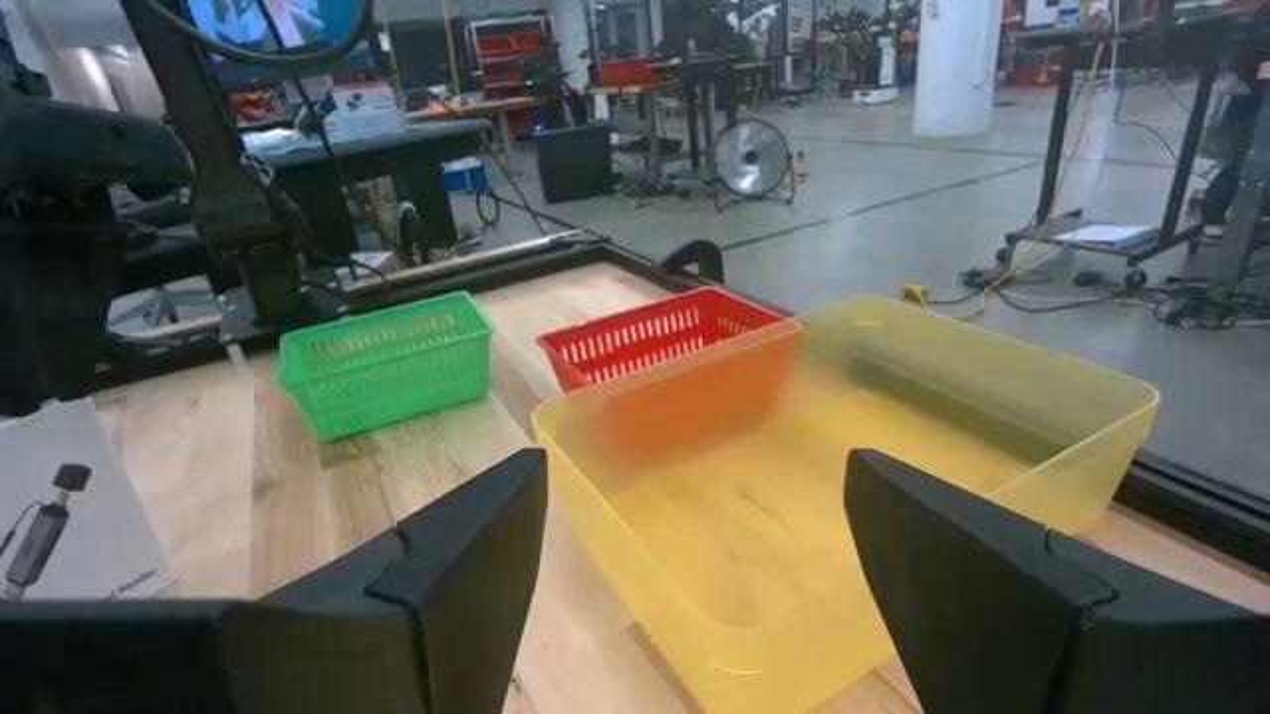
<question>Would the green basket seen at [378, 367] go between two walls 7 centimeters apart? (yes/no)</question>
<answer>No.</answer>
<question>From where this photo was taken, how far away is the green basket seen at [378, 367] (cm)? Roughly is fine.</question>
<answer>It's about 46 centimeters away.</answer>
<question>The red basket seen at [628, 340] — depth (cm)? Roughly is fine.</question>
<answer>Somewhere near 48 centimeters.</answer>
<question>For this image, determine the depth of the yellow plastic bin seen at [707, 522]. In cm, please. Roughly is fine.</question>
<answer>It's about 35 centimeters away.</answer>
